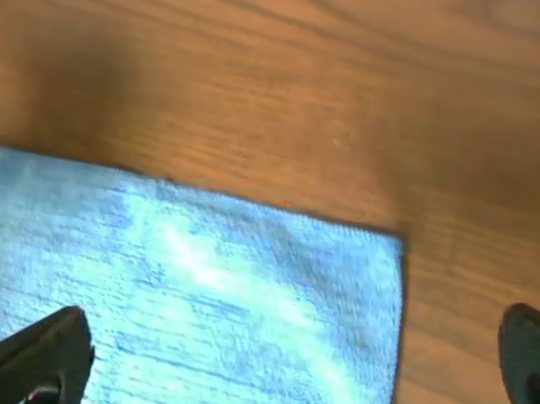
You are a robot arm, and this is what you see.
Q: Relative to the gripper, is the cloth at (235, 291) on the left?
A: yes
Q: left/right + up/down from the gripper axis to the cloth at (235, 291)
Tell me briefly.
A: You'd move 0.031 m to the left and 0.084 m down.
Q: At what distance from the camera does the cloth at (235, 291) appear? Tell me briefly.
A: I'd estimate 0.240 m.
